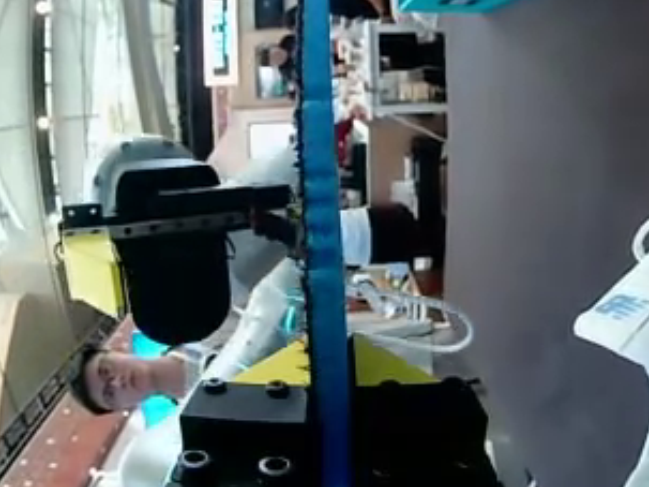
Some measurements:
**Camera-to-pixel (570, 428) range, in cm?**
44.8 centimetres

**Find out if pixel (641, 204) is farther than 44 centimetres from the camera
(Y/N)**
N

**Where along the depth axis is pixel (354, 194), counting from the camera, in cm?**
315.4 centimetres

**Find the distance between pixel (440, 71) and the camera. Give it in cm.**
259.0 centimetres

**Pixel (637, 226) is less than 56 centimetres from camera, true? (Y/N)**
Y

